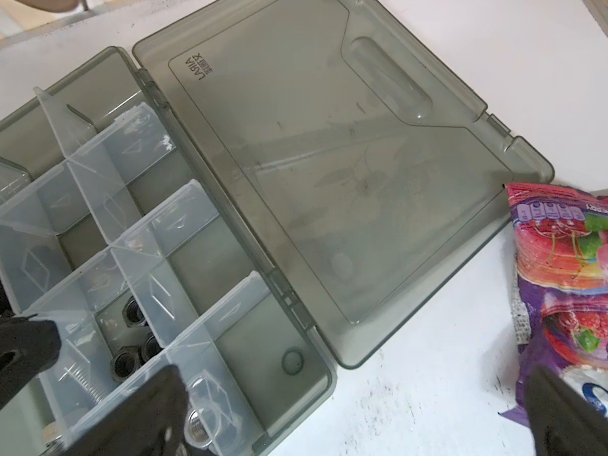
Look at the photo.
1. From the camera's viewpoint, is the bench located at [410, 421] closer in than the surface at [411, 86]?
Yep
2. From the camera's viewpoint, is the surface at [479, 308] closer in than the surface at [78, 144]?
Yep
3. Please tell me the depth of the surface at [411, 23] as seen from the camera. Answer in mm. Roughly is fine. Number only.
293
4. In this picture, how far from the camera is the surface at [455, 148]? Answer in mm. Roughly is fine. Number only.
257
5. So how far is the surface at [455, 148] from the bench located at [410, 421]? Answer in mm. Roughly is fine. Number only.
187
